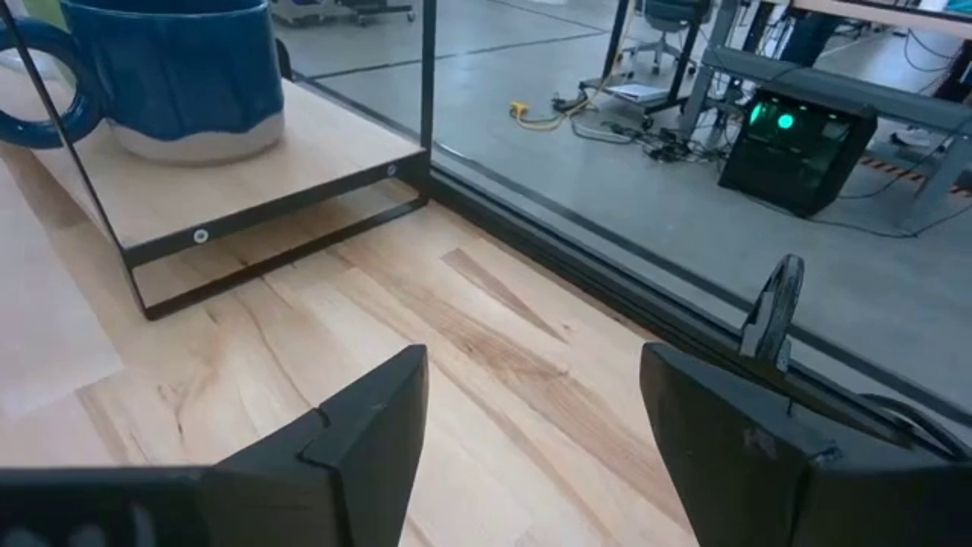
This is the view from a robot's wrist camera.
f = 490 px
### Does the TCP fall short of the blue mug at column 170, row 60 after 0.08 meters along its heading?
Yes

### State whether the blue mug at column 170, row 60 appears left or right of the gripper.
Left

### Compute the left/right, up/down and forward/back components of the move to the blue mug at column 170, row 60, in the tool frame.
Left 0.185 meters, up 0.072 meters, forward 0.197 meters

